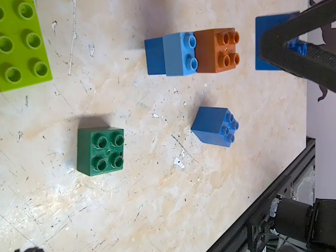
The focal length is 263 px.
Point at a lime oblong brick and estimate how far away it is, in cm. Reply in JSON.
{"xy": [5, 27], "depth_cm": 14.8}
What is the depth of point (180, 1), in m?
0.29
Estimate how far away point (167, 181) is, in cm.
28.8
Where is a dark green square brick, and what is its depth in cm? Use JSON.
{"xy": [100, 152], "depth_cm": 19.9}
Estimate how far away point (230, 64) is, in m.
0.21
